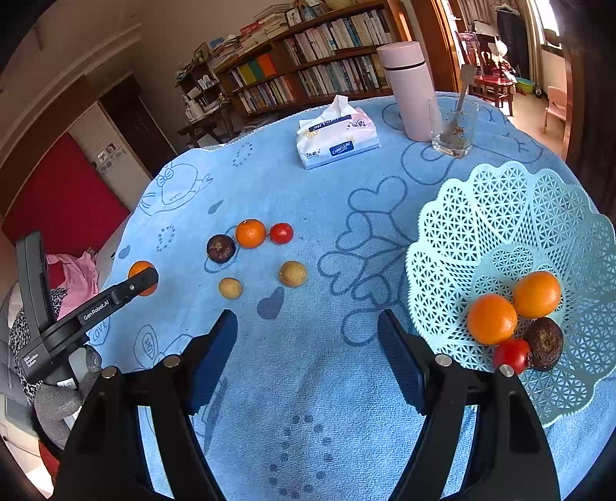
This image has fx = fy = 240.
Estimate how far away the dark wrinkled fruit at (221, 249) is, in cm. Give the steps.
Actual size ≈ 4.1 cm
Edge pixels: (221, 234), (221, 264)
Size in pixels = 264 - 234 = 30 px
Depth = focal length * actual size / size in pixels = 240 * 4.1 / 30 = 32.8 cm
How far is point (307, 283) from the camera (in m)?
0.239
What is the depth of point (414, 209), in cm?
23.9
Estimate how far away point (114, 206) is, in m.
2.481
